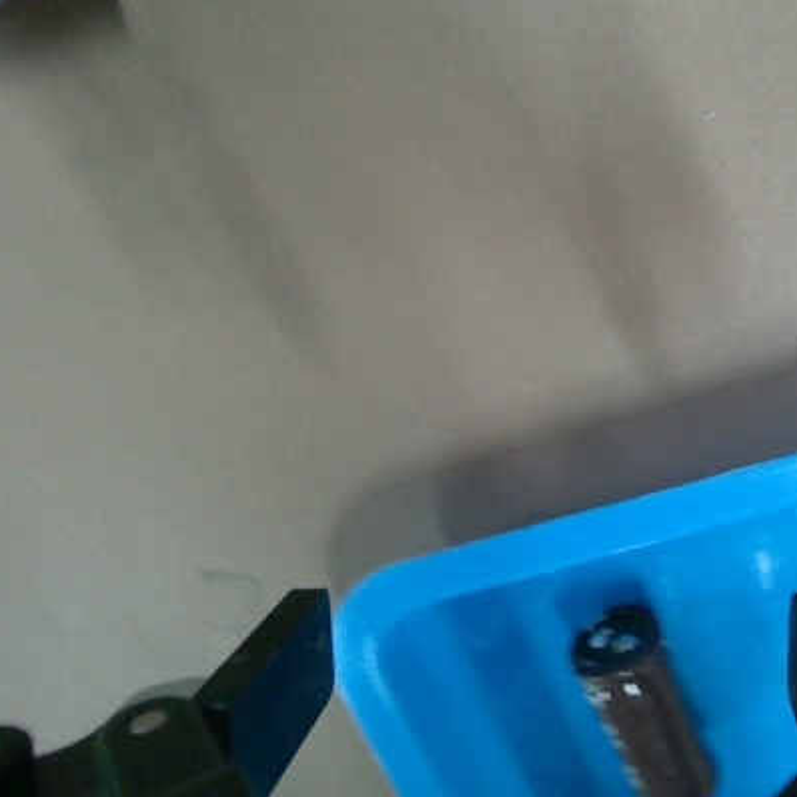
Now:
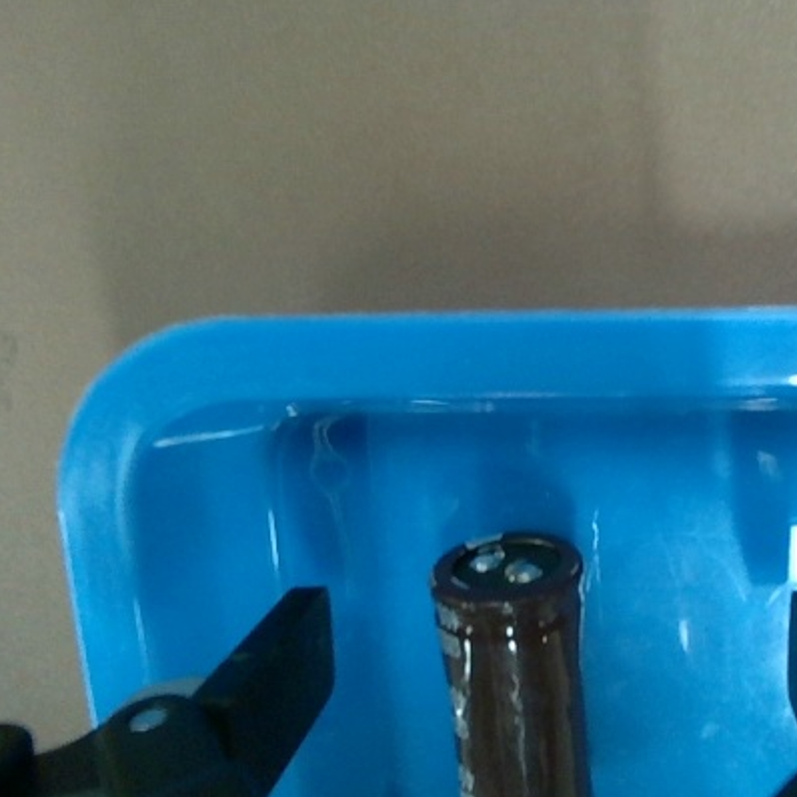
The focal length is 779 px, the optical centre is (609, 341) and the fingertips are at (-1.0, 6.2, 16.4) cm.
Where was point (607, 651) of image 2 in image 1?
[697, 660]
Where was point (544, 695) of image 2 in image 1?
[660, 713]
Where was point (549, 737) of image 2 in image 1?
[672, 735]
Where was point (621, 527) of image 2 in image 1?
[685, 584]
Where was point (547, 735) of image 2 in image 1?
[670, 735]
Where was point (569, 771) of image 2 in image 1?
[691, 749]
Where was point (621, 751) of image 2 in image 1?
[726, 715]
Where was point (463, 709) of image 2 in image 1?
[613, 733]
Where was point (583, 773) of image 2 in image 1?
[702, 741]
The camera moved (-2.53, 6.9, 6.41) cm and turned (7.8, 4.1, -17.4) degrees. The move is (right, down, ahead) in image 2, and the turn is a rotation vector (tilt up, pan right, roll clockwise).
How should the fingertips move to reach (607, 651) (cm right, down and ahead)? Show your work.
In image 1: (697, 660)
Lens distortion: small
Without the rotation = (697, 660) rotated by (-7.8, -4.1, 17.4) degrees = (523, 794)
Parallax in y = 794 - 651 = 143 px
Pixels from centre = 794 - 341 = 453 px
Depth = (focal length * move down - pixels from centre * move ahead) / parallax = (779 * 6.9 - 453 * 6.41) / 143 = (5375.1 - 2903.73) / 143 = 2471.37 / 143 = 17.3 cm
Right of the camera = (x - centre x) * depth / focal length = (607 - 609) * 17.3 / 779 = 0.0 cm
Down from the camera = (y - centre y) * depth / focal length = (651 - 341) * 17.3 / 779 = 6.9 cm
Offset = (right, down, depth) - fingertips = (0.0, 6.9, 17.3) - (-1.0, 6.2, 16.4) = (1.0, 0.7, 0.9) cm
Is that point where the fingertips would close? maybe
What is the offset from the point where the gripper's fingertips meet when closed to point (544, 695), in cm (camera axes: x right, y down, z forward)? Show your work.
In image 1: (660, 713)
Lens distortion: small
Without the rotation = (660, 713) rotated by (-7.8, -4.1, 17.4) degrees = (467, 842)
Parallax in y = 842 - 695 = 147 px
Pixels from centre = 842 - 341 = 501 px
Depth = (focal length * move down - pixels from centre * move ahead) / parallax = (779 * 6.9 - 501 * 6.41) / 147 = (5375.1 - 3211.41) / 147 = 2163.69 / 147 = 14.7 cm
Right of the camera = (x - centre x) * depth / focal length = (544 - 609) * 14.7 / 779 = -1.2 cm
Down from the camera = (y - centre y) * depth / focal length = (695 - 341) * 14.7 / 779 = 6.7 cm
Offset = (right, down, depth) - fingertips = (-1.2, 6.7, 14.7) - (-1.0, 6.2, 16.4) = (-0.2, 0.5, -1.7) cm
Is that point where the fingertips would close? yes
